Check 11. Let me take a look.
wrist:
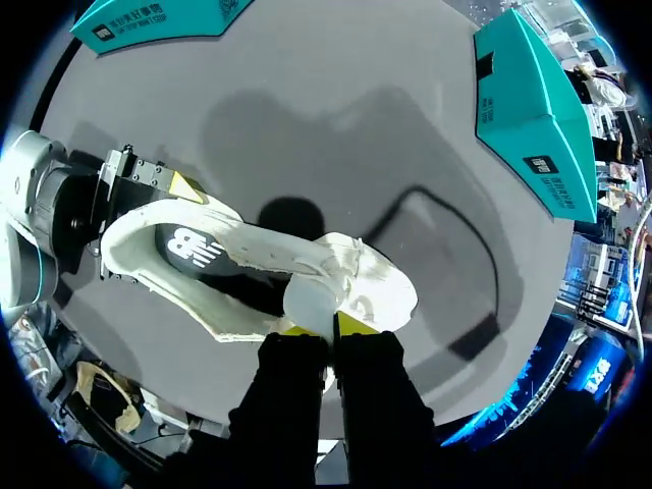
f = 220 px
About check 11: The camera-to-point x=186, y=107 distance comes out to 7.3 in.
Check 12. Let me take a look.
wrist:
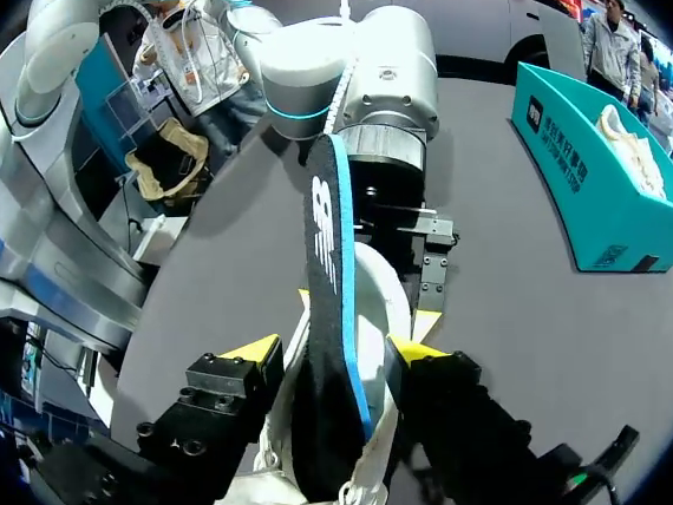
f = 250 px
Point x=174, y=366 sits 9.9 in from the camera.
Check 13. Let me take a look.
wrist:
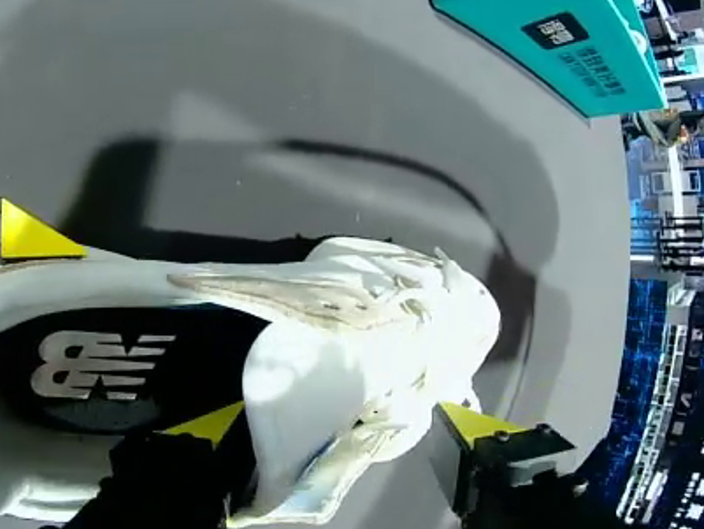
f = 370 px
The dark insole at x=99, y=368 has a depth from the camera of 4.4 in.
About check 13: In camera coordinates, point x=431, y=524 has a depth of 11.1 in.
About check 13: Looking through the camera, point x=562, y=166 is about 15.6 in away.
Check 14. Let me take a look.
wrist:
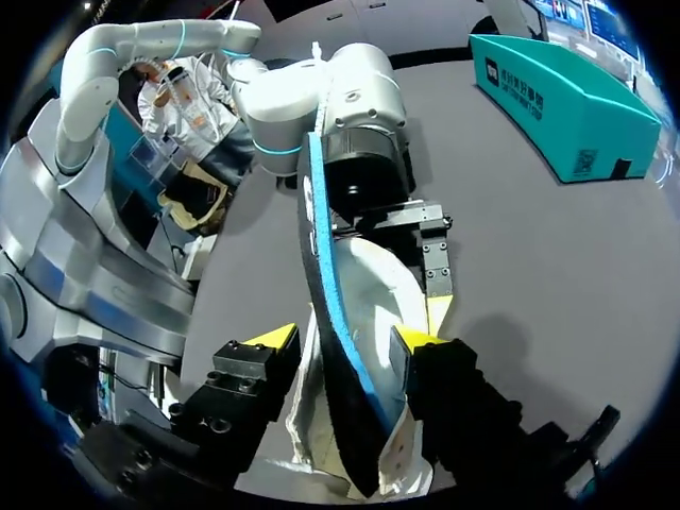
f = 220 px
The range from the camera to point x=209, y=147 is 44.3 in.
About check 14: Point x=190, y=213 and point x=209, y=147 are 31.1 in apart.
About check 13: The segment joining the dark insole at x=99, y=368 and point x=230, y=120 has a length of 5.4 in.
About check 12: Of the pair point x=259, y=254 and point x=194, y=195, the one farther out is point x=194, y=195.
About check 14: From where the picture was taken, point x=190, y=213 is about 64.2 in away.
